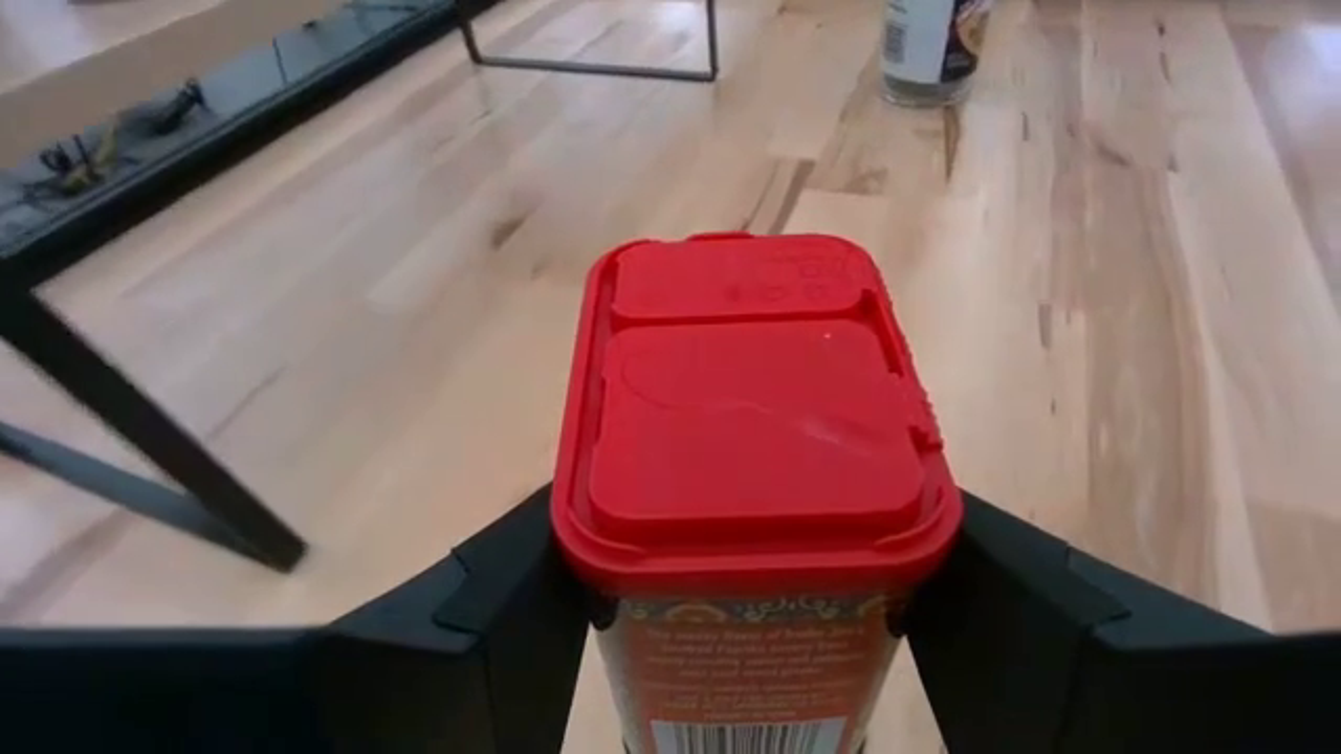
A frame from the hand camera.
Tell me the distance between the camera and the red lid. Somewhere near 7cm.
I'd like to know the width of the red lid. roughly 4cm
